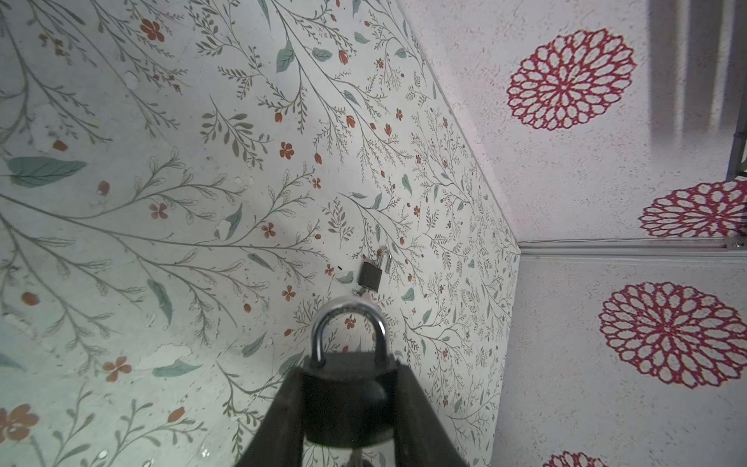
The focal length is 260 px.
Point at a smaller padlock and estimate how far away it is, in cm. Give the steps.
Pixel: (369, 278)
Edges: (366, 288), (386, 248)
Size in the image = √((386 - 366)² + (288 - 248)²) = 45 px
Real size ≈ 6.1 cm
Distance = focal length · real size / size in the image = 260 · 6.1 / 45 = 35.2 cm
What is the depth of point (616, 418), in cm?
53.5
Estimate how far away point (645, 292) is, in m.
0.603
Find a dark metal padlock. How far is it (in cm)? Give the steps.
Pixel: (348, 381)
Edges: (301, 371), (396, 371)
Size in the image = 396 - 301 = 95 px
Real size ≈ 3.2 cm
Distance = focal length · real size / size in the image = 260 · 3.2 / 95 = 8.8 cm
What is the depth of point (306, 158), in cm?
28.5
